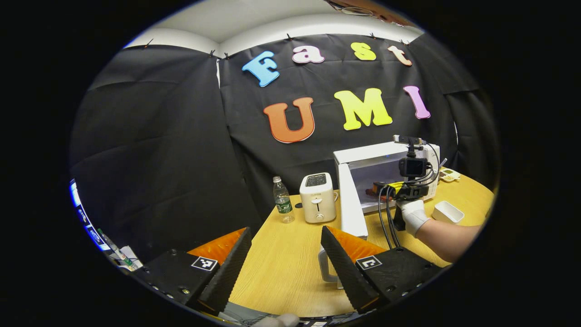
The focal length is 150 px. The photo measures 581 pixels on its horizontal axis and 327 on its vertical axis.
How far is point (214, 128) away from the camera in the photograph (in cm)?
71.0

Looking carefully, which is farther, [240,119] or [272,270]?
[240,119]

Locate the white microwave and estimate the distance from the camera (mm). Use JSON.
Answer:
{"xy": [386, 156], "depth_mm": 381}

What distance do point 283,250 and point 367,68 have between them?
1.225 m

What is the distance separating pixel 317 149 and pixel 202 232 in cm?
83.0

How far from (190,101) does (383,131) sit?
1152 millimetres

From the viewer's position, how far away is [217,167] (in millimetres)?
711

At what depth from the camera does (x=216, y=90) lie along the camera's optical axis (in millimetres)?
705

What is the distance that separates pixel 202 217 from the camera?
605 mm

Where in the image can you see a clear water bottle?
[283,200]

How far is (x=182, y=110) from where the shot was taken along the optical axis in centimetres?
55.3

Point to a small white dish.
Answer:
(448, 211)

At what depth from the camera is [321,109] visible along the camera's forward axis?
0.788 meters

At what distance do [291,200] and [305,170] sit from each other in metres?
0.217

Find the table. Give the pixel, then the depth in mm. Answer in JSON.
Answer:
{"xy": [286, 268], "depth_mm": 298}

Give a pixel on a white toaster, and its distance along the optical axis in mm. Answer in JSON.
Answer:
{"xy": [317, 197], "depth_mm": 462}

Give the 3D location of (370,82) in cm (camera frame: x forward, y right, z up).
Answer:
(69.7, 54.1, 61.9)

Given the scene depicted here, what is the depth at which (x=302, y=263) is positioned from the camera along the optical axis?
1.013ft

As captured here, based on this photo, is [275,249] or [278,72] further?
[278,72]

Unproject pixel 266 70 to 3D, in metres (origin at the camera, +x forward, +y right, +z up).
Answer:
(0.766, -0.150, 0.712)

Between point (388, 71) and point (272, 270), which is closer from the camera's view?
point (272, 270)

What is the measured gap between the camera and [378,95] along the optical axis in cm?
70.9
